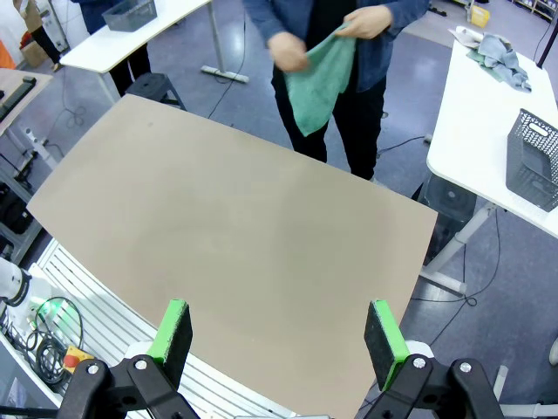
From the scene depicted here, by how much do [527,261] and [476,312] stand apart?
54.7cm

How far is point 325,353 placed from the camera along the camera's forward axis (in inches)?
24.71

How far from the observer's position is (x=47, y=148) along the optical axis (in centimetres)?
230.7

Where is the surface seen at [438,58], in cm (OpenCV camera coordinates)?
(157.8, -157.3, 259.7)

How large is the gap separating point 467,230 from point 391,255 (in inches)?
24.31

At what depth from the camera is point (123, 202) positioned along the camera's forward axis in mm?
847

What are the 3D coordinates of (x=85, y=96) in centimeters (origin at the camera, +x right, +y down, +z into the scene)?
(-197.0, -121.3, 262.0)

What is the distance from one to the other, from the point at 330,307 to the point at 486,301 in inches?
52.45

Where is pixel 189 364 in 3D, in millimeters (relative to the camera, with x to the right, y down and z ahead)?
(-241, 392, 754)

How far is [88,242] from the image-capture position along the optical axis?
2.578ft

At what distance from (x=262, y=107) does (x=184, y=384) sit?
6.579 feet

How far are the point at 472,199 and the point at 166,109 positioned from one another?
4.497ft

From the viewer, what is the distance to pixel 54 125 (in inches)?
96.98

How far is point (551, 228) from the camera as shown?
0.729 meters

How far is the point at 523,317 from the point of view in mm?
1380

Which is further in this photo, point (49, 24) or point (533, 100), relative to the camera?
point (49, 24)

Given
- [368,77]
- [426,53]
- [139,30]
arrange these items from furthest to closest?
[426,53]
[139,30]
[368,77]

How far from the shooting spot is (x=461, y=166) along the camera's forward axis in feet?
2.810

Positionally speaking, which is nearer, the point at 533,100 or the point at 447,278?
the point at 533,100

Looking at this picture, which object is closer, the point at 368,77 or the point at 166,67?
the point at 368,77

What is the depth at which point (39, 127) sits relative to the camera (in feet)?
8.172

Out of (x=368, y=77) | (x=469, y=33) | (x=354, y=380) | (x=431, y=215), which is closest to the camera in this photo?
(x=354, y=380)

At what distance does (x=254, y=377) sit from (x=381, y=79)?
3.276 ft
